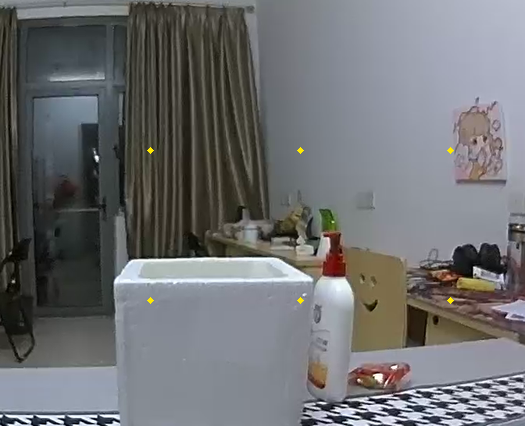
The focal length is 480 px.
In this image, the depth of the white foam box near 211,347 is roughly 40cm.
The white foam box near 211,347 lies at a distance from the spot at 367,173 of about 227cm.
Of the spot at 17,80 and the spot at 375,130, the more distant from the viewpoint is the spot at 17,80.
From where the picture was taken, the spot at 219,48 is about 404cm away.
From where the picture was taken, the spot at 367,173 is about 257cm away.
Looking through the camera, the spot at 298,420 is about 43cm away.
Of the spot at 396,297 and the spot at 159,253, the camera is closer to the spot at 396,297.
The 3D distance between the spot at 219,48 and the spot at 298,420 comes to 398cm.
